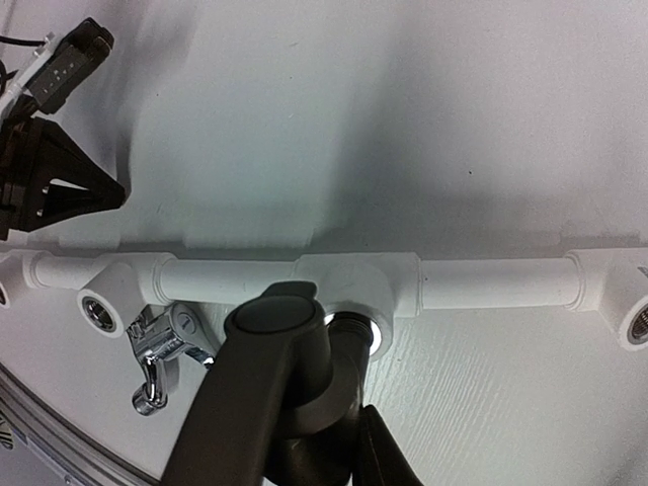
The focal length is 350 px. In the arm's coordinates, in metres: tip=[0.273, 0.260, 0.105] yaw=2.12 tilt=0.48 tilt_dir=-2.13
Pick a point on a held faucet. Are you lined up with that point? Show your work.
Held faucet: pixel (350, 340)
Going straight down, the gripper lands at: (324, 418)
Offset right in the image: about 0.004 m
Offset up in the image: about 0.018 m
Image right, in the arm's axes = (cos(yaw), sin(yaw)) = (cos(2.12), sin(2.12)) = (-0.522, 0.853)
Image up, in the arm's axes = (-sin(yaw), cos(yaw)) = (-0.853, -0.522)
Move = offset right * image right + offset up * image up = 0.004 * (-0.522, 0.853) + 0.018 * (-0.853, -0.522) = (-0.017, -0.006) m
Target = tip + move = (0.273, 0.260) + (-0.017, -0.006) = (0.256, 0.254) m
Distance to move = sqrt((-0.017)^2 + (-0.006)^2) = 0.018 m
Lined up (within 0.02 m)? 0.018 < 0.02, so yes
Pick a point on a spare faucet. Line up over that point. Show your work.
Spare faucet: pixel (160, 356)
Going straight down, the gripper lands at: (324, 418)
Offset right in the image: about -0.129 m
Offset up in the image: about -0.027 m, ignoring height (the point only appears above the landing spot because of the viewpoint)
Image right, in the arm's axes = (cos(yaw), sin(yaw)) = (cos(2.12), sin(2.12)) = (-0.522, 0.853)
Image up, in the arm's axes = (-sin(yaw), cos(yaw)) = (-0.853, -0.522)
Move = offset right * image right + offset up * image up = -0.129 * (-0.522, 0.853) + (-0.027) * (-0.853, -0.522) = (0.090, -0.096) m
Target = tip + move = (0.273, 0.260) + (0.090, -0.096) = (0.363, 0.164) m
Distance to move = sqrt(0.090^2 + (-0.096)^2) = 0.132 m
Lined up before the move (within 0.02 m)? 0.132 >= 0.02, so no
